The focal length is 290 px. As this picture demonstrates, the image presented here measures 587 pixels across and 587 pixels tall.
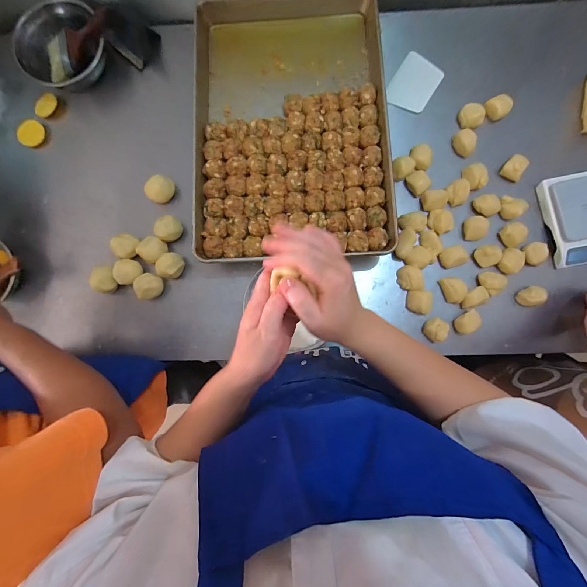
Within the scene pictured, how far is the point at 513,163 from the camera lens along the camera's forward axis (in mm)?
604

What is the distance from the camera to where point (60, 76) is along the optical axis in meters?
0.69

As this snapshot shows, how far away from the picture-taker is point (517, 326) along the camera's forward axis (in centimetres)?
60.4

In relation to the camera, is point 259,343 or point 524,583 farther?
point 259,343

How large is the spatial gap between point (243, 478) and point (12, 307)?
2.355 feet

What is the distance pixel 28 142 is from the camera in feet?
2.15

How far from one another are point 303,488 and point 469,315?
0.53 m

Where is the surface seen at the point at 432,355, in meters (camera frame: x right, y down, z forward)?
(0.173, 0.077, 0.356)

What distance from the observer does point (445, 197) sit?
59.3 cm

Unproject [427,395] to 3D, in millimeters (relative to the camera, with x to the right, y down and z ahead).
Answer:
(151, 115, 323)

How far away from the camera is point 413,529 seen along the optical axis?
177 millimetres

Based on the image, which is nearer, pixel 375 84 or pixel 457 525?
pixel 457 525

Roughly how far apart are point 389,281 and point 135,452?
0.53 metres

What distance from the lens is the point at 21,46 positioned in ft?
2.05

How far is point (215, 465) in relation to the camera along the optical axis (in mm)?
224

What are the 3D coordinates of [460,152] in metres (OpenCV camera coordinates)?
(0.364, -0.307, 0.621)

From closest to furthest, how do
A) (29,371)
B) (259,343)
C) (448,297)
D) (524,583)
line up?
1. (524,583)
2. (259,343)
3. (29,371)
4. (448,297)

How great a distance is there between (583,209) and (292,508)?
0.87m

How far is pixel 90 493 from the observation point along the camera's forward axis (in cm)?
27.2

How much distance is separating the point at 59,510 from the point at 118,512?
0.05m

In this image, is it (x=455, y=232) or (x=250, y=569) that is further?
(x=455, y=232)

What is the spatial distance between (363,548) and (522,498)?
112mm

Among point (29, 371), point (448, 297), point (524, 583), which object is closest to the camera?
point (524, 583)
